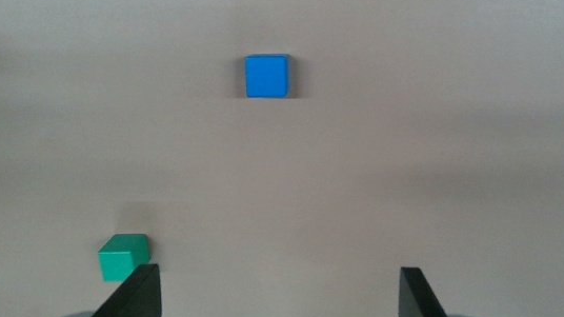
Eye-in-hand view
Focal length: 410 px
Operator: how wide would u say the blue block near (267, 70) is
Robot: 2.1 inches
